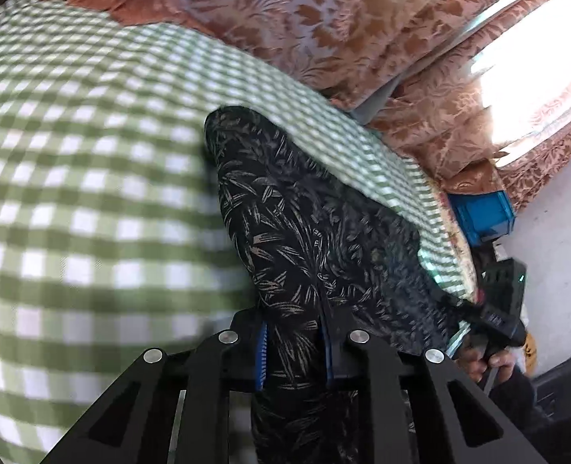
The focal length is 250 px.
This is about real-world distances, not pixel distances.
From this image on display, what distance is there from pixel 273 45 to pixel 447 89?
382mm

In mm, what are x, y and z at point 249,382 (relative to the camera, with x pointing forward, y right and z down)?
(62, -11, 44)

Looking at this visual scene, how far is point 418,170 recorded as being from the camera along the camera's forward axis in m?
0.715

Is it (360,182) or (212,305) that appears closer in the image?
(212,305)

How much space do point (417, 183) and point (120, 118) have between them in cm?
73.5

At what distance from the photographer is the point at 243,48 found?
14.92 inches

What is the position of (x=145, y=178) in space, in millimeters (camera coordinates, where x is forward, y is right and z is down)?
(137, -89, -34)

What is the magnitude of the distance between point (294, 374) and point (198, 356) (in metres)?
0.036

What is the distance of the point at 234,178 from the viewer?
0.126 m

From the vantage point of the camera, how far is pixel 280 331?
91mm

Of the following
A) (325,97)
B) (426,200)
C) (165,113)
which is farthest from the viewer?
(426,200)

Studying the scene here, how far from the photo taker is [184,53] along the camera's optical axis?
23.1 centimetres

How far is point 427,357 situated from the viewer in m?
0.061

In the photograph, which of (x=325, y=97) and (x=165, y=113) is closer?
(x=165, y=113)

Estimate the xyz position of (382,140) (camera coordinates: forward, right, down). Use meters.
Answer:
(0.592, 0.257, -0.244)

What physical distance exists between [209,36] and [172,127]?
0.912 feet

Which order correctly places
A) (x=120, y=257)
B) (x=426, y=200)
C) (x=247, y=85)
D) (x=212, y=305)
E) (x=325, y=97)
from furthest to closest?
(x=426, y=200) → (x=325, y=97) → (x=247, y=85) → (x=212, y=305) → (x=120, y=257)

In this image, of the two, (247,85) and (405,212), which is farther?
(405,212)

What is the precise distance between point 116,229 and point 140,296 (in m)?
0.039

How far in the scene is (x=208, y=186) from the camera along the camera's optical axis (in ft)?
0.560

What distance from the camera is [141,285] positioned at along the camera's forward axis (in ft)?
0.349

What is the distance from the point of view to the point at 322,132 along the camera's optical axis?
1.203 feet

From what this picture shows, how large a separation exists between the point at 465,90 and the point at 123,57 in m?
0.662
